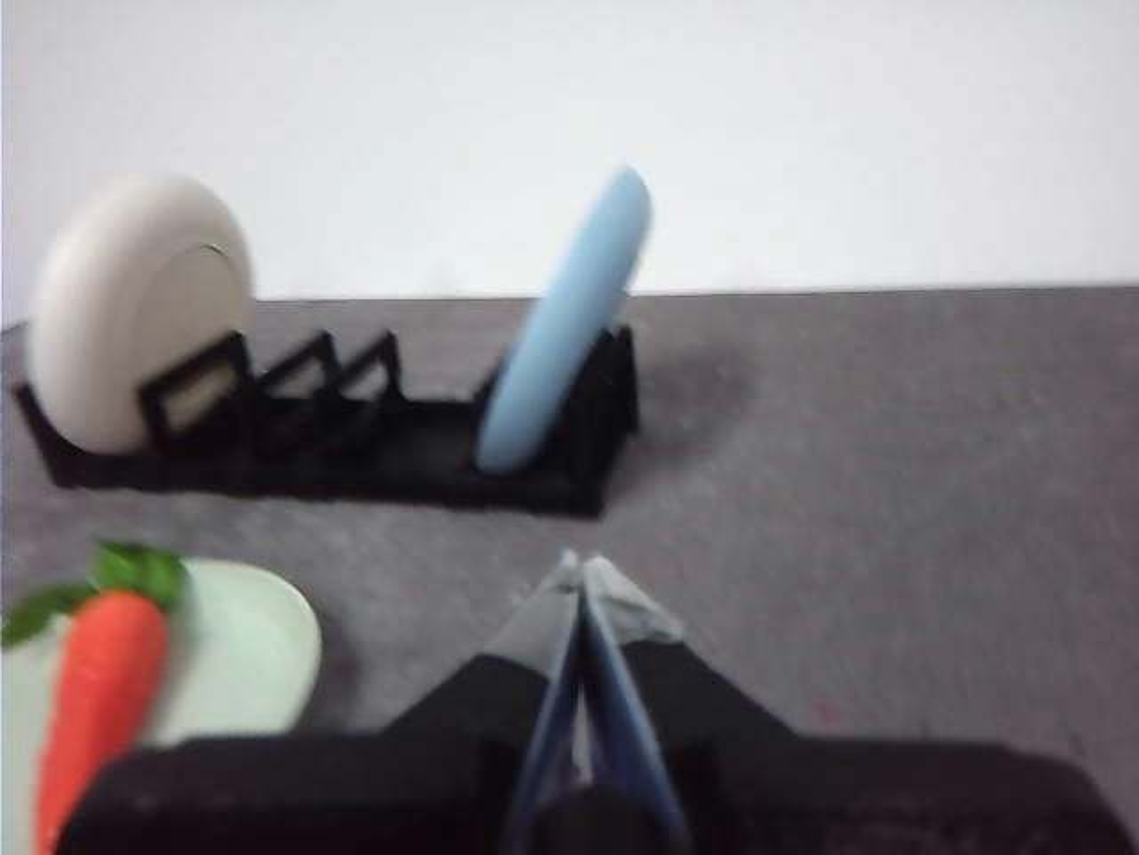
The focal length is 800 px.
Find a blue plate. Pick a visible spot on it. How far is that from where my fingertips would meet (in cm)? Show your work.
Where the fingertips would meet: pixel (583, 580), depth ≈ 13.4 cm
Blue plate: pixel (566, 321), depth ≈ 39.5 cm
Forward = object depth - fingertip depth = 39.5 - 13.4 = 26.1 cm
Right of the fingertips ≈ -0.8 cm
Down from the fingertips ≈ -7.7 cm
Straight-line distance = √(forward² + right² + down²) = √(26.1² + (-0.8)² + (-7.7)²) = 27.2 cm
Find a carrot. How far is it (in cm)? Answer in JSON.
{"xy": [96, 706], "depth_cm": 32.7}
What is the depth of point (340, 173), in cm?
82.3
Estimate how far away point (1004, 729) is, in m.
0.31
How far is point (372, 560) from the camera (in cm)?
45.2
